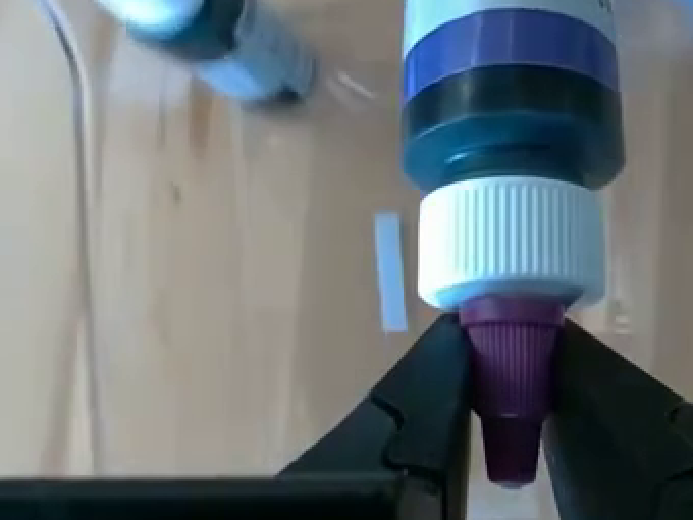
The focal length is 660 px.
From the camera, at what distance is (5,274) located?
0.958ft

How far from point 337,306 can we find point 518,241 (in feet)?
0.569

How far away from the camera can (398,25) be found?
10.03 inches

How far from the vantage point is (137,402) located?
275 millimetres

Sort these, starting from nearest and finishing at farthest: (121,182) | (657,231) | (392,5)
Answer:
(657,231) < (392,5) < (121,182)

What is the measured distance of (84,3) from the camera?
11.41 inches

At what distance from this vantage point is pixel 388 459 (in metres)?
0.062

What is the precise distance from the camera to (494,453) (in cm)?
8.7

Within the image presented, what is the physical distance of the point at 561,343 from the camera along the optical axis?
0.090 meters

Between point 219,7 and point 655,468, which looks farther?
point 219,7

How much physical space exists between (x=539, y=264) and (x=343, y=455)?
0.125 ft

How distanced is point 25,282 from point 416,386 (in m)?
0.251

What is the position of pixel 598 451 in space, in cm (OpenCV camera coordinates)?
(2.9, 2.2, 7.3)

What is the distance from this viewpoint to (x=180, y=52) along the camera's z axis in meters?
0.196

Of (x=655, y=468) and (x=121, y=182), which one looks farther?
(x=121, y=182)

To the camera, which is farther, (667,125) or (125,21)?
(667,125)

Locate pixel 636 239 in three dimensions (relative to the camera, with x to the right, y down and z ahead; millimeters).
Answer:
(106, -7, 228)

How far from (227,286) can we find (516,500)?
0.136 meters

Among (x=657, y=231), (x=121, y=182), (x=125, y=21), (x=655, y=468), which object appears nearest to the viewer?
(x=655, y=468)

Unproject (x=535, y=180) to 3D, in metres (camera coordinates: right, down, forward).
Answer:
(0.026, -0.011, 0.088)

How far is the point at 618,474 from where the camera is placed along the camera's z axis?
0.218 feet
